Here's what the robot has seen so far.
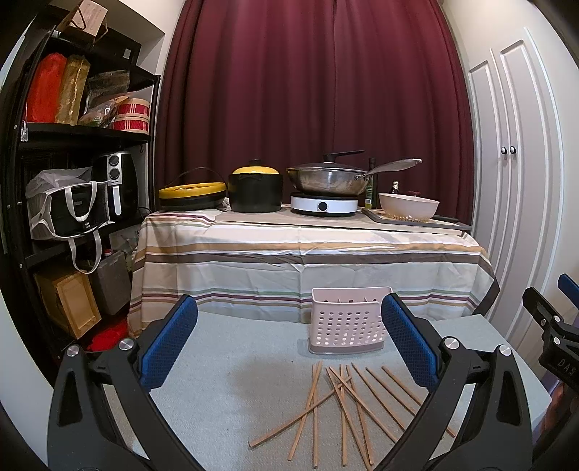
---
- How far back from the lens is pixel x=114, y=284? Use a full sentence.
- Pixel x=114, y=284 is at a depth of 661 millimeters.
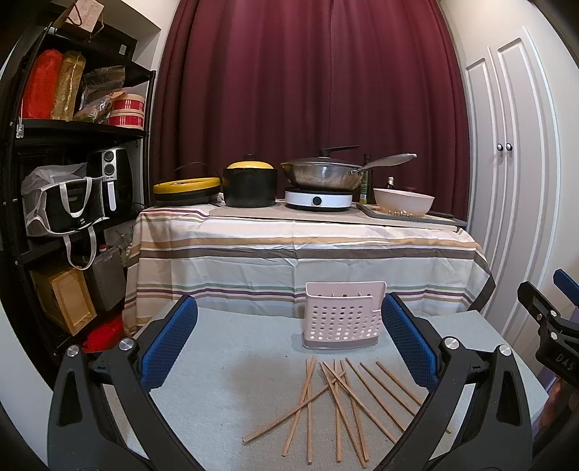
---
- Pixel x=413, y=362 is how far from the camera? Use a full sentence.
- Relative to the camera, pixel x=413, y=362 sits at a depth of 72 millimeters.
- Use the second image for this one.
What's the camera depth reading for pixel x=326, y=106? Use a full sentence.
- Along the camera's viewing axis, pixel x=326, y=106 is 975 millimeters out.
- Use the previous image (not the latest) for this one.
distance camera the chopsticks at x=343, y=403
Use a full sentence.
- The z-distance from the camera to the chopsticks at x=343, y=403 is 307 millimeters.
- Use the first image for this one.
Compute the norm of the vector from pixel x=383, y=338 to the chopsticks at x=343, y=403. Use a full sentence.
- Taking depth into account, pixel x=383, y=338 and the chopsticks at x=343, y=403 are 200 millimeters apart.
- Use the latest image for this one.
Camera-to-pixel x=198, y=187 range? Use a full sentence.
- The camera sees pixel x=198, y=187 at a depth of 771 millimeters.
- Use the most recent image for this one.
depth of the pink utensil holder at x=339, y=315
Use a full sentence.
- In camera coordinates, the pink utensil holder at x=339, y=315 has a depth of 431 millimeters.
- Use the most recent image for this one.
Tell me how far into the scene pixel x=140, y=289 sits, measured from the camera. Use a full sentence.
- Pixel x=140, y=289 is at a depth of 671 millimeters.
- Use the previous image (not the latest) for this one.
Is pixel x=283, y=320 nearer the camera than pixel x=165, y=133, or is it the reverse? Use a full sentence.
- Between pixel x=283, y=320 and pixel x=165, y=133, the lens is nearest to pixel x=283, y=320.
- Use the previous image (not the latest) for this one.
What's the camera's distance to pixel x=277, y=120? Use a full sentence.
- The estimated depth of pixel x=277, y=120 from the camera is 1045 millimeters.
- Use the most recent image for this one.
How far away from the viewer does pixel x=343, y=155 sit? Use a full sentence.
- The distance between the camera and pixel x=343, y=155 comes out to 1021 millimeters.
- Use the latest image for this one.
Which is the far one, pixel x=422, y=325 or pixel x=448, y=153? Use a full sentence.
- For pixel x=422, y=325 versus pixel x=448, y=153, the deeper object is pixel x=448, y=153.
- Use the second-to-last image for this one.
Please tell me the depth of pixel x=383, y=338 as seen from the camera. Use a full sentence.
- The depth of pixel x=383, y=338 is 452 millimeters.
